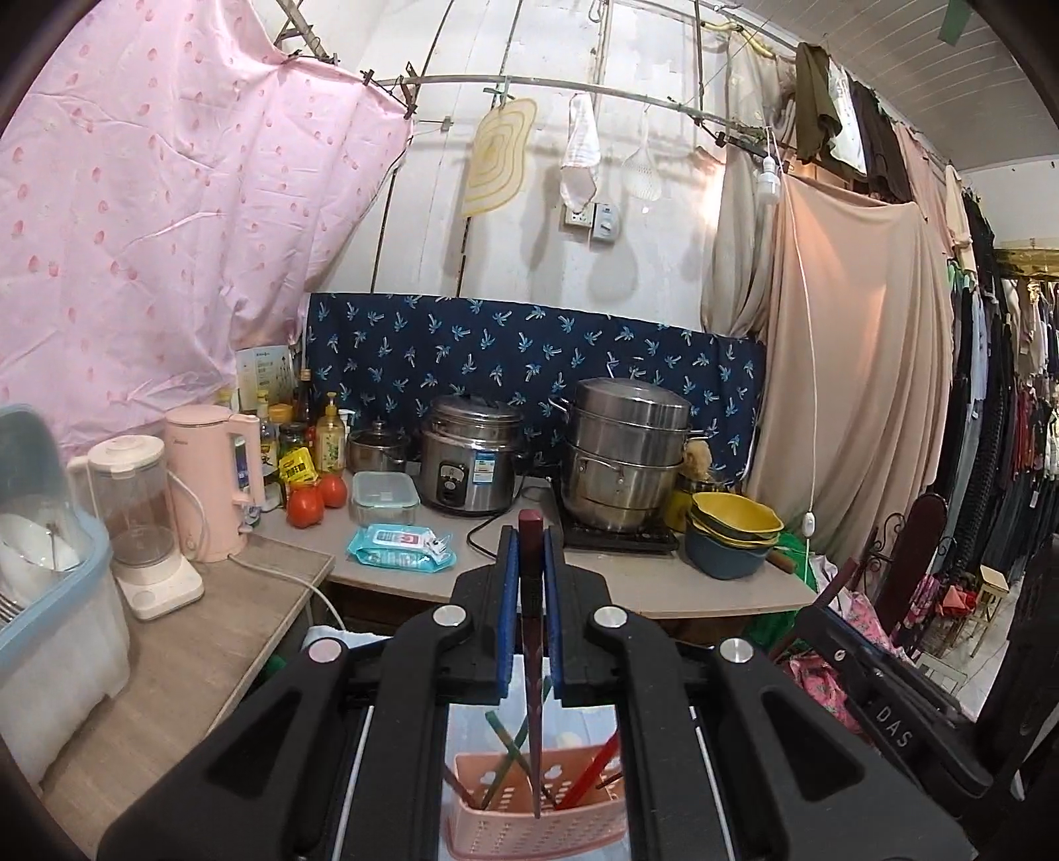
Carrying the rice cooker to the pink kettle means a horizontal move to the left in the frame.
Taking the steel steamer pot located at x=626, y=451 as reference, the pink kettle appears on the left side in the photo.
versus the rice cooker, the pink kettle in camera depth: closer
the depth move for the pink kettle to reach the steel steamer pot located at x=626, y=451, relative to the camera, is farther
